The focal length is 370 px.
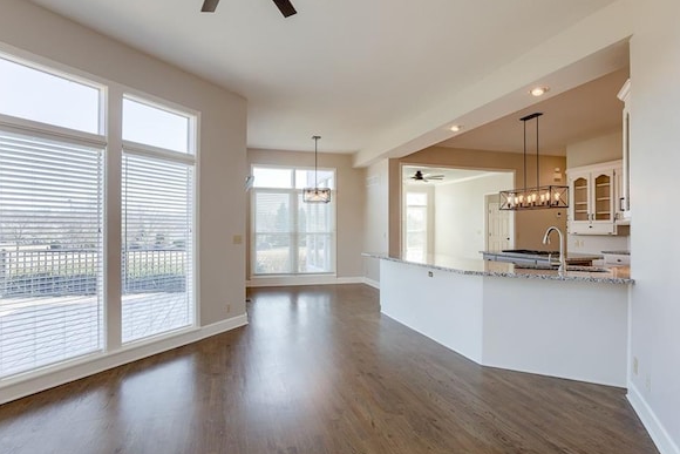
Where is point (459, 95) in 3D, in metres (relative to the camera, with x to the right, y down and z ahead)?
(1.46, -1.62, 4.58)

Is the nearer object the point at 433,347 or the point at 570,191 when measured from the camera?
the point at 433,347

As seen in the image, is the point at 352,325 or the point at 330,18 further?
the point at 352,325

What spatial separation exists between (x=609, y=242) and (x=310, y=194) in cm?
521

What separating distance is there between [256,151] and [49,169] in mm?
5108

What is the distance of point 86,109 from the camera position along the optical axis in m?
3.25

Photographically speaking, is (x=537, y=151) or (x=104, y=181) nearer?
(x=104, y=181)

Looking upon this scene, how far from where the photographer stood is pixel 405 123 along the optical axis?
5.93 metres

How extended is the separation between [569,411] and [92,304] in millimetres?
3908

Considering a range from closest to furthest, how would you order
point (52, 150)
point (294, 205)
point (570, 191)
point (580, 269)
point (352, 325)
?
point (52, 150), point (580, 269), point (352, 325), point (570, 191), point (294, 205)

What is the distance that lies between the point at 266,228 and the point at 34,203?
5.32 meters

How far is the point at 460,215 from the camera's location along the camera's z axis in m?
11.4

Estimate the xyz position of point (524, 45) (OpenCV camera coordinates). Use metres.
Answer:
(1.69, -1.66, 3.42)

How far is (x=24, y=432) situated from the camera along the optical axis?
2275 mm

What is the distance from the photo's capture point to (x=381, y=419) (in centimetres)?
248

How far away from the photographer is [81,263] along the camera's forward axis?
317 centimetres

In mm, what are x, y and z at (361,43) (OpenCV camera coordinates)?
(198, -1691, 3424)

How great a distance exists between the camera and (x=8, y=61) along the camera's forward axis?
9.10ft

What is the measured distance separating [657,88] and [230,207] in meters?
4.16

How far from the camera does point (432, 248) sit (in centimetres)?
1287

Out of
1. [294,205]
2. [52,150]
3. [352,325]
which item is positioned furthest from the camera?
[294,205]

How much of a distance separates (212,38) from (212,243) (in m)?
2.25

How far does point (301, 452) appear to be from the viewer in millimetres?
2103
